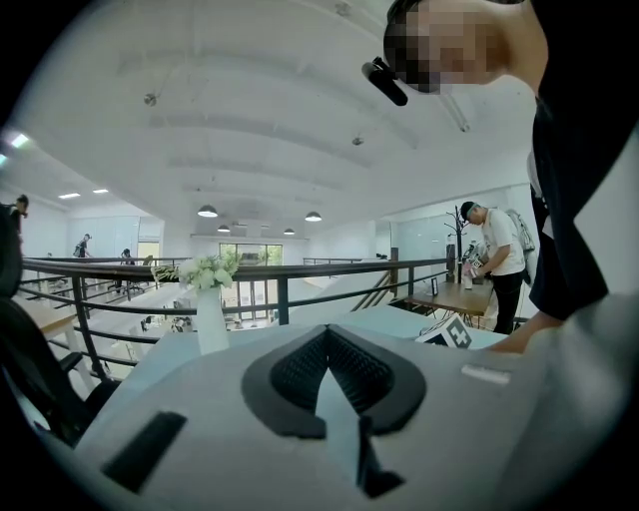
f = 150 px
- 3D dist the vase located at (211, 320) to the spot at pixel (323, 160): 4.07 meters
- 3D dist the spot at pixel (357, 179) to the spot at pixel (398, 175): 1.45 meters
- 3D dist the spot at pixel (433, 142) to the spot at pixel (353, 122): 1.72 meters
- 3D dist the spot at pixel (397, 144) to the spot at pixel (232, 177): 4.38 meters
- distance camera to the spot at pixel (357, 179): 4.29 meters
